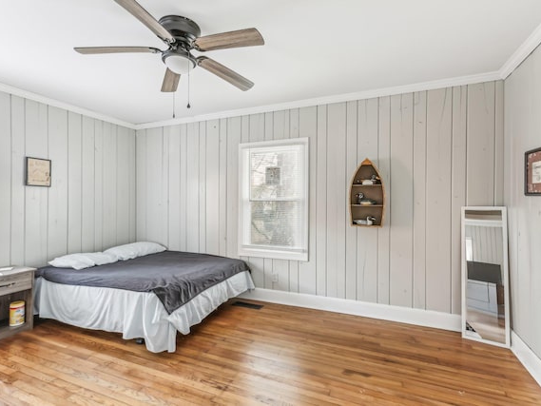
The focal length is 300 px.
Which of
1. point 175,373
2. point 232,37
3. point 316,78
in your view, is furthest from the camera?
point 316,78

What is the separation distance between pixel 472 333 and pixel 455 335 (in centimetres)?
15

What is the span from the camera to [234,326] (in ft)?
10.4

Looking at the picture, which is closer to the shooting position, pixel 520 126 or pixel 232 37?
pixel 232 37

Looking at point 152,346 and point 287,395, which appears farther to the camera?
point 152,346

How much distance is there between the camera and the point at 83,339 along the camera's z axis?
2870 mm

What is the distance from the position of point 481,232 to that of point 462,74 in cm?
154

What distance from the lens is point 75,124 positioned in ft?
13.0

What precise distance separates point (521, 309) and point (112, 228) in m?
4.87

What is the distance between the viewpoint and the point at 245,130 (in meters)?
4.06

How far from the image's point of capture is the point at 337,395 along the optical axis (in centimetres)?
207

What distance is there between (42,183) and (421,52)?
13.9 ft

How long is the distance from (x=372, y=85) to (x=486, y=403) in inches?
113

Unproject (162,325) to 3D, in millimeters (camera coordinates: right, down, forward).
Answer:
(-934, 1056, 2600)

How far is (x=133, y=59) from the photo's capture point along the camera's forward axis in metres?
2.62

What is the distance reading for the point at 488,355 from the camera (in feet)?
8.53

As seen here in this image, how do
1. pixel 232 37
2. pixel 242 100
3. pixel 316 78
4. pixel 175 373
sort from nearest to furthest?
1. pixel 232 37
2. pixel 175 373
3. pixel 316 78
4. pixel 242 100

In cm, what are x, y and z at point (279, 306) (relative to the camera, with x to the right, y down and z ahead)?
(11, 130, 379)

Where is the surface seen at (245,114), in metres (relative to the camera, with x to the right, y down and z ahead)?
(-0.33, -1.19, 4.05)

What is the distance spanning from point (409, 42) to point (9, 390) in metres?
3.85

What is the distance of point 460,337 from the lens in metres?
2.94

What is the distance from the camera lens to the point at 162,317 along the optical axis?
260 cm

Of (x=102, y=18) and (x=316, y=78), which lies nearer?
(x=102, y=18)
